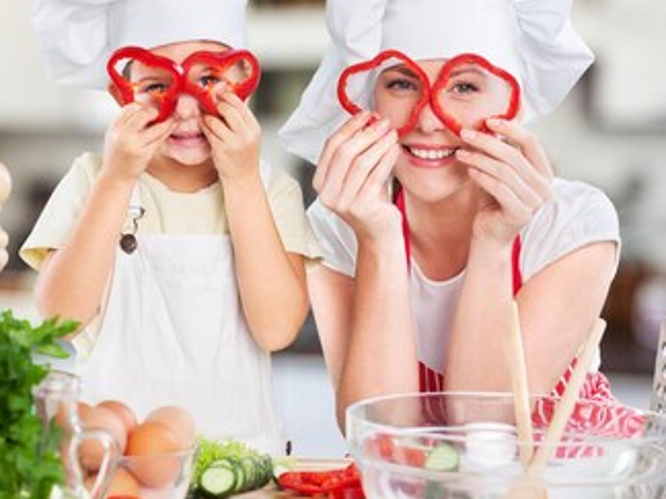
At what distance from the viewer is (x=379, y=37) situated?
3.42ft

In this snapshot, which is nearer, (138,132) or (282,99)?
(138,132)

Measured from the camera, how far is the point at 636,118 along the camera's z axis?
10.9 ft

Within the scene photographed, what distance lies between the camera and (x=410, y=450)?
89 centimetres

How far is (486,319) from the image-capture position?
1.02 m

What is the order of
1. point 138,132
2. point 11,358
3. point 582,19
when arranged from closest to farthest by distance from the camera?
1. point 11,358
2. point 138,132
3. point 582,19

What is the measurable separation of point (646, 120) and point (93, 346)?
248 centimetres

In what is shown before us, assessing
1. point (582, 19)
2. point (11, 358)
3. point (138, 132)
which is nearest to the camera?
point (11, 358)

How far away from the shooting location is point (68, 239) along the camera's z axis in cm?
103

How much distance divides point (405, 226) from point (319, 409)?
193cm

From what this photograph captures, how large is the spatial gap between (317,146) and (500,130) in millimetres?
171

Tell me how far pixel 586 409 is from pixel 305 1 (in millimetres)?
2509

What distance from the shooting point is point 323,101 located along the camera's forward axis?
1.07m

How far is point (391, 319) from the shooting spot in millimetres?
1022

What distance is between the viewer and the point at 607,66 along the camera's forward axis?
3296 mm

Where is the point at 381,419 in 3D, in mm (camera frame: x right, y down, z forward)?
(35, 123, 971)

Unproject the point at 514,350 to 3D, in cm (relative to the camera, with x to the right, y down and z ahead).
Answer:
(12, 7, 88)

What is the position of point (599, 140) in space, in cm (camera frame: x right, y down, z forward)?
(73, -30, 367)

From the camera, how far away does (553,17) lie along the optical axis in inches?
41.5

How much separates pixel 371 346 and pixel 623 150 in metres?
2.78

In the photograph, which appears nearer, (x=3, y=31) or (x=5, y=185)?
(x=5, y=185)

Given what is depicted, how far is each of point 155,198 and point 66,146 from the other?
2.94 metres
